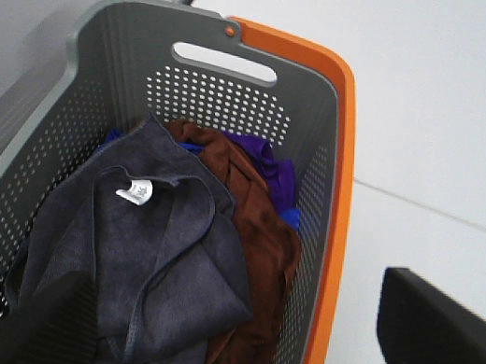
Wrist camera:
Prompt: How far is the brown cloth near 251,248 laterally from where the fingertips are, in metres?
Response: right 0.019 m

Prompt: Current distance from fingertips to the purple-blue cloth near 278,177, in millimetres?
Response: around 441 mm

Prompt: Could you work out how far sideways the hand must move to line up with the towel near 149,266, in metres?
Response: left 0.075 m

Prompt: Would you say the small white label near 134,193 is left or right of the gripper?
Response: left

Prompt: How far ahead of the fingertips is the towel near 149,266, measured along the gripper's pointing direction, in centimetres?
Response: around 26.2 cm

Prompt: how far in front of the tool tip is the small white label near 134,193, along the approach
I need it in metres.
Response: around 0.298 m

